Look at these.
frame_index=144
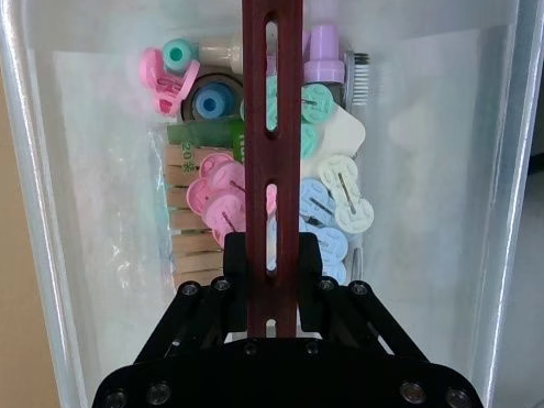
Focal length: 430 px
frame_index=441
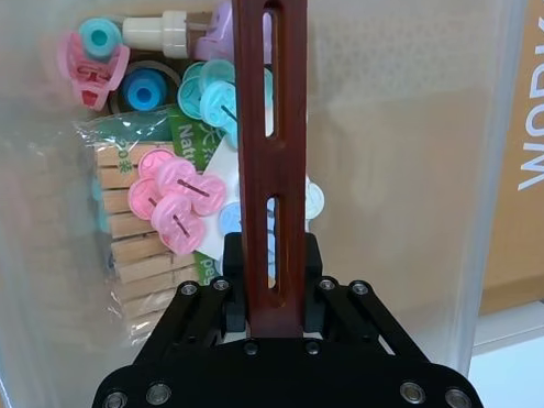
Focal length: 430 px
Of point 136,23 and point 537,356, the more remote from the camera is point 537,356.
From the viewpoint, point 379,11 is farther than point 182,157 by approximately 43 millimetres.
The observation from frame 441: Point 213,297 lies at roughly 150 millimetres from the camera.
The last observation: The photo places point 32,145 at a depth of 263 millimetres.
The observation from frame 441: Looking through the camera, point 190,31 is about 259 millimetres away.
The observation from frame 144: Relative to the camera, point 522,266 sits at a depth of 908 millimetres.
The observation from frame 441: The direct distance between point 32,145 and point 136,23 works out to 101 millimetres.
